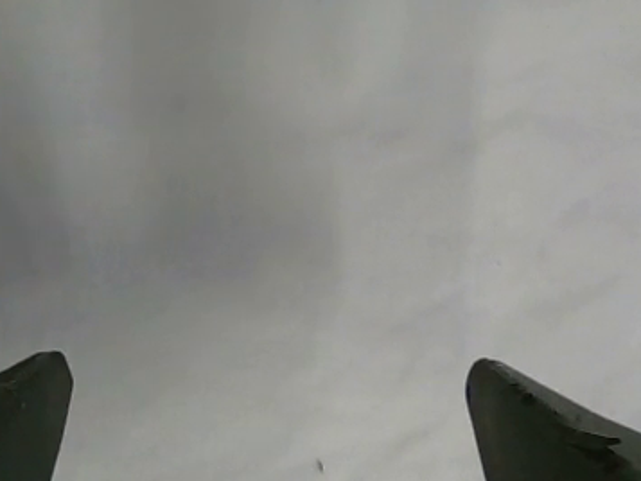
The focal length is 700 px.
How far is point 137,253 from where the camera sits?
16.2cm

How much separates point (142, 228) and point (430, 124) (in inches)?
3.19

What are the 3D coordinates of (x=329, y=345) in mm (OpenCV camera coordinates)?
(2, 29, 194)

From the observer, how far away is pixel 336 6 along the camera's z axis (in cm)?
17.0

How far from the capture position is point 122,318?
0.540ft

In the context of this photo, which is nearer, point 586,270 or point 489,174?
point 489,174

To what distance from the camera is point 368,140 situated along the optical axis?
7.21 inches

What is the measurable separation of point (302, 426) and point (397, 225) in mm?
63

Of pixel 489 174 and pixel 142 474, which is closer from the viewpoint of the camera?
pixel 142 474

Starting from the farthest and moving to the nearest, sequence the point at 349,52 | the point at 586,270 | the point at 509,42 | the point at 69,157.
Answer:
the point at 586,270
the point at 509,42
the point at 349,52
the point at 69,157

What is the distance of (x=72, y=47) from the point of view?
0.145m

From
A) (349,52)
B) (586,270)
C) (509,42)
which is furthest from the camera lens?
(586,270)

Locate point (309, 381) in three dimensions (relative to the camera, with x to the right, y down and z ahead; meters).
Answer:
(-0.003, 0.040, 0.194)

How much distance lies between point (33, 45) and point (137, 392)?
8.4 cm

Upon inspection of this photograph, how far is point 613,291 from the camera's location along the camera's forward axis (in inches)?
9.51

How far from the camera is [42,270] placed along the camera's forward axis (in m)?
0.153

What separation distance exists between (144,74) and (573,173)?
0.133 meters

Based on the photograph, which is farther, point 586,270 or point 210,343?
point 586,270

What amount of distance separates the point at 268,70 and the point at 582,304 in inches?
5.35

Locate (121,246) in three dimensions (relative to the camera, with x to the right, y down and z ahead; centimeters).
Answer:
(-4.6, 0.2, 16.0)

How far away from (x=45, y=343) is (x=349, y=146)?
0.291 feet

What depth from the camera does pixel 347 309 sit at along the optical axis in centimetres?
19.4

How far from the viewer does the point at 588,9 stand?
0.673ft
